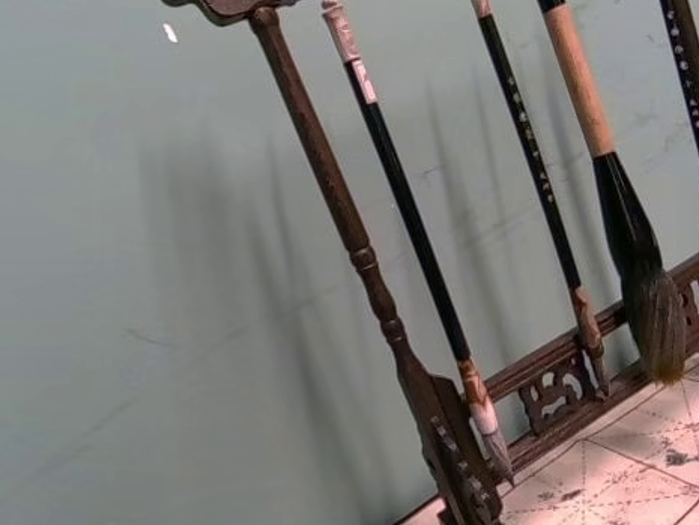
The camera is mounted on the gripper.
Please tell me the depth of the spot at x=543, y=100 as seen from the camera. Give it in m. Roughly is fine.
The spot at x=543, y=100 sits about 0.40 metres away.
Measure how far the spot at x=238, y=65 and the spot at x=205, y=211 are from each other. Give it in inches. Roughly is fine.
About 3 inches apart.
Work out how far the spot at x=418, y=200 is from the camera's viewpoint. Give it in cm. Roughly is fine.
Depth: 39 centimetres.
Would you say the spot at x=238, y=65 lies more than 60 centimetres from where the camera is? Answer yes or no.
No.
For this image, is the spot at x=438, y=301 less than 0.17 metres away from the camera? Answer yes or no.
No.
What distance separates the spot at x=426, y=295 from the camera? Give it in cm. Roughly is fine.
It's about 39 centimetres away.
